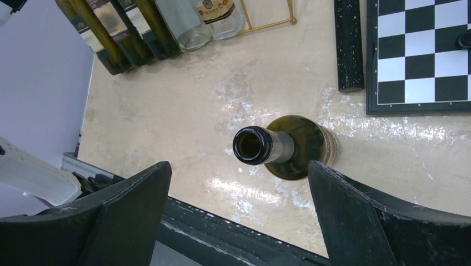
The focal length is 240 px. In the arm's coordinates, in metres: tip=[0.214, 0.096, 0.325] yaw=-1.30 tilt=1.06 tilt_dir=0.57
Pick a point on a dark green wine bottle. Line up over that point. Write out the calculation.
Dark green wine bottle: pixel (291, 152)
Where the gripper would land: (293, 178)
Error right in the picture ≈ 0.012 m
Error up in the picture ≈ 0.024 m
Picture right, in the arm's axes = (cos(yaw), sin(yaw)) = (cos(-1.30), sin(-1.30)) = (0.267, -0.964)
Picture up, in the arm's axes = (-sin(yaw), cos(yaw)) = (0.964, 0.267)
Move = error right × picture right + error up × picture up = 0.012 × (0.267, -0.964) + 0.024 × (0.964, 0.267) = (0.026, -0.005) m
Goal = tip + move = (0.214, 0.096) + (0.026, -0.005) = (0.240, 0.091) m
Distance to move = √(0.026² + (-0.005)²) = 0.026 m
Lined up already (within 0.02 m)? 0.026 ≥ 0.02, so no
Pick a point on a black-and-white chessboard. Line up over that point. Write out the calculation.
Black-and-white chessboard: pixel (417, 62)
Where the gripper would land: (293, 178)
Error right in the picture ≈ 0.152 m
Error up in the picture ≈ 0.169 m
Picture right, in the arm's axes = (cos(yaw), sin(yaw)) = (cos(-1.30), sin(-1.30)) = (0.267, -0.964)
Picture up, in the arm's axes = (-sin(yaw), cos(yaw)) = (0.964, 0.267)
Move = error right × picture right + error up × picture up = 0.152 × (0.267, -0.964) + 0.169 × (0.964, 0.267) = (0.204, -0.101) m
Goal = tip + move = (0.214, 0.096) + (0.204, -0.101) = (0.418, -0.005) m
Distance to move = √(0.204² + (-0.101)²) = 0.228 m
Lined up already (within 0.02 m)? 0.228 ≥ 0.02, so no
